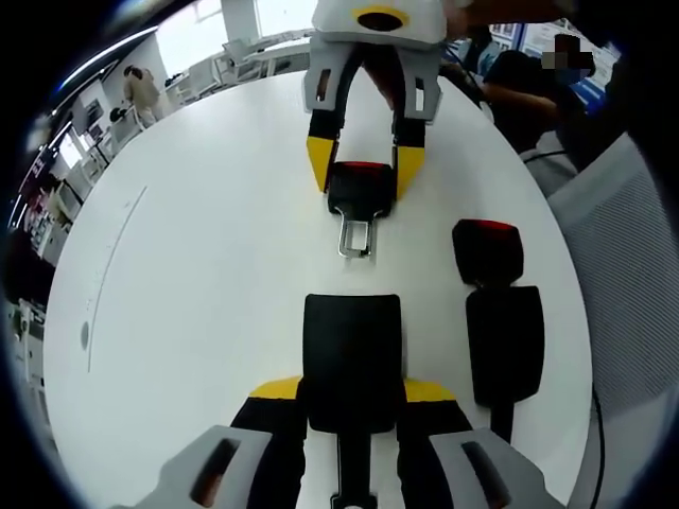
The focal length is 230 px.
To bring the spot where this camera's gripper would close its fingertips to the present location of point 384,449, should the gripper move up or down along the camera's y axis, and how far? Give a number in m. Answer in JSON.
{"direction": "down", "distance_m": 0.054}

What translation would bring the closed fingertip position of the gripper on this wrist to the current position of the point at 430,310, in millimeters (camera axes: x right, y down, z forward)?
(51, -32, 32)

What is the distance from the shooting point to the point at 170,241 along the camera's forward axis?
0.179 metres

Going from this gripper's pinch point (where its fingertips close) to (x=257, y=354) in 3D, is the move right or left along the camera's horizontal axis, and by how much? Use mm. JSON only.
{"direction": "left", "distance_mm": 68}

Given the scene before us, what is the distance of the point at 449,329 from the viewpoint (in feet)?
0.465

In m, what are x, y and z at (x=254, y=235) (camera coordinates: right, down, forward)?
(-0.082, -0.030, 0.176)

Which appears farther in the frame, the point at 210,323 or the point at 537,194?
the point at 537,194

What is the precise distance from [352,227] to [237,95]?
0.475 metres

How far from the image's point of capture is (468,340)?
0.137 meters

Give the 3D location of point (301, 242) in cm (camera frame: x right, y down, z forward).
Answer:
(-3.9, -2.3, 17.2)

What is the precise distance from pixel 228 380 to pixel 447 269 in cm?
17.9

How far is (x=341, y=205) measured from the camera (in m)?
0.166

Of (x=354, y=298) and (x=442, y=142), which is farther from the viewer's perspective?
(x=442, y=142)

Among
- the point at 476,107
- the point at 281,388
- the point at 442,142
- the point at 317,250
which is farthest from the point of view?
the point at 476,107

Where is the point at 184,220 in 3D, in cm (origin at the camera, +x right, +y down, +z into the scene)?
(-18.0, -5.6, 18.9)

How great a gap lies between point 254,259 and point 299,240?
0.040 metres

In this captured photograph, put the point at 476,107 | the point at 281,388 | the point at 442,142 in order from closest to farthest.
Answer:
the point at 281,388
the point at 442,142
the point at 476,107

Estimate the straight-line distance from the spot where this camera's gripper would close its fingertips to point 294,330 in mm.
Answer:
54

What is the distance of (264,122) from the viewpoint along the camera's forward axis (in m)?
0.260

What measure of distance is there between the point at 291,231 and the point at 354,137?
0.145 m

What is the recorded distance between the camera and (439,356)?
13.4cm

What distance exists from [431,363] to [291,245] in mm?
133

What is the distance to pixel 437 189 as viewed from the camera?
194 mm

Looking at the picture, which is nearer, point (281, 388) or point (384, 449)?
point (281, 388)

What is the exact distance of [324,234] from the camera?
17.4 centimetres

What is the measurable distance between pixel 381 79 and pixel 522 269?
0.620 ft

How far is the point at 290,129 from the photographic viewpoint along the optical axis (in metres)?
0.244
